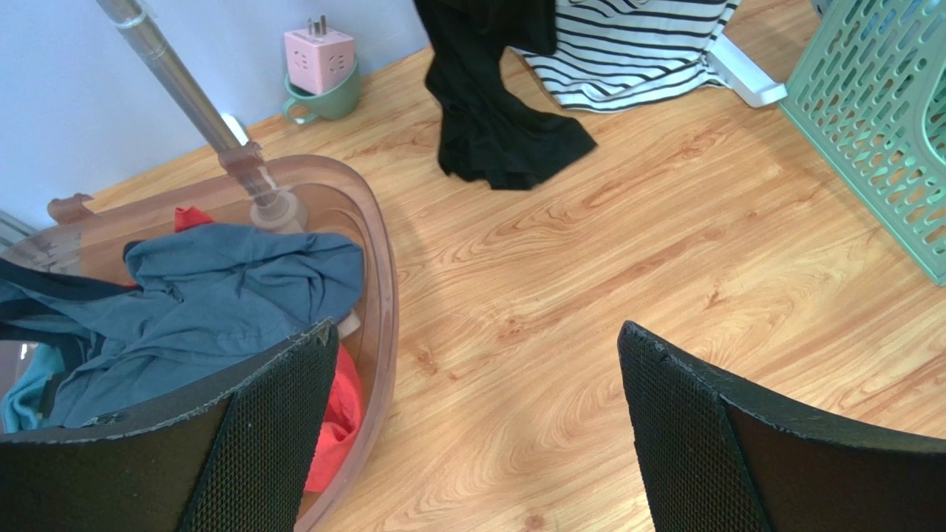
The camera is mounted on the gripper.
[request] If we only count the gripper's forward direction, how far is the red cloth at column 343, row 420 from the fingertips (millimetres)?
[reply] Still 70 mm.
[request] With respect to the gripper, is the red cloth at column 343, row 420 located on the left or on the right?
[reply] Looks like left.
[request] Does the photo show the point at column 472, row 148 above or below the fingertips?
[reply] In the photo, the point at column 472, row 148 is above the fingertips.
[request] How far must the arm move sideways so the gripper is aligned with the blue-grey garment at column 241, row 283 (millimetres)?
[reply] Just about 229 mm to the left.
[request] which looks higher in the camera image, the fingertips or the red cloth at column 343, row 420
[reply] The fingertips are higher in the camera image.
